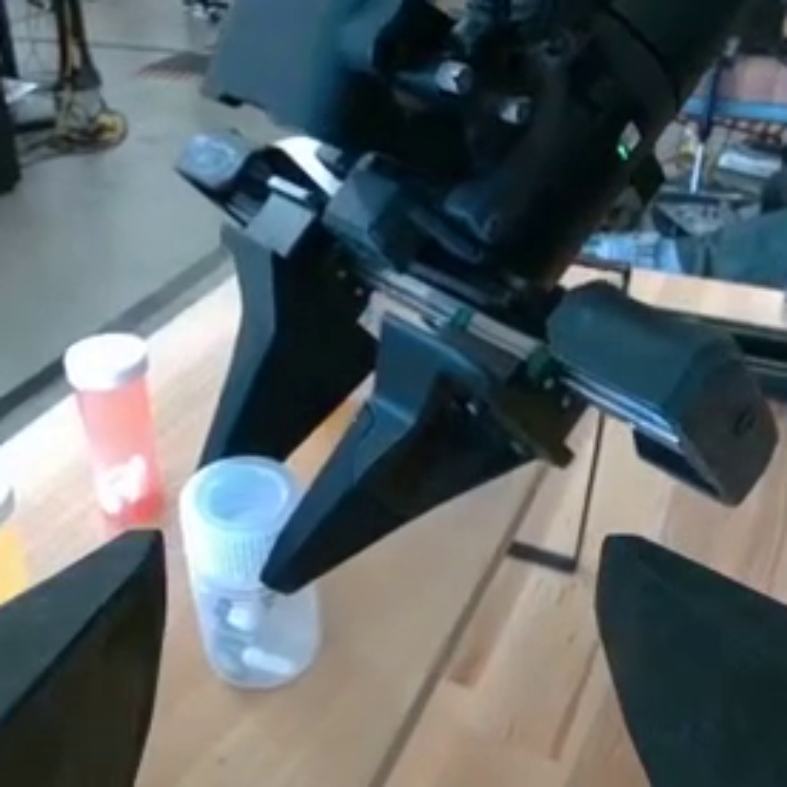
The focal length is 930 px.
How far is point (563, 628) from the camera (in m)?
0.476
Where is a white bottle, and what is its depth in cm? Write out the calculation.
Pixel: (258, 625)
Edges: (230, 459), (270, 686)
Apparent span = √((270 - 230)² + (686 - 459)²) = 230 px
True span ≈ 6.5 cm
Distance = focal length × true span / apparent span = 930 × 6.5 / 230 = 26.3 cm
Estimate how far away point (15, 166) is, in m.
3.646
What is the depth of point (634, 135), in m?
0.226
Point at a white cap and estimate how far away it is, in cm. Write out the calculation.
Pixel: (238, 500)
Edges: (202, 576), (258, 457)
Apparent span = √((258 - 202)² + (576 - 457)²) = 132 px
True span ≈ 3.5 cm
Distance = focal length × true span / apparent span = 930 × 3.5 / 132 = 24.7 cm
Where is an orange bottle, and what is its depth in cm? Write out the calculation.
Pixel: (104, 357)
Edges: (87, 435), (155, 427)
Apparent span = √((155 - 87)² + (435 - 427)²) = 68 px
True span ≈ 2.3 cm
Distance = focal length × true span / apparent span = 930 × 2.3 / 68 = 31.5 cm
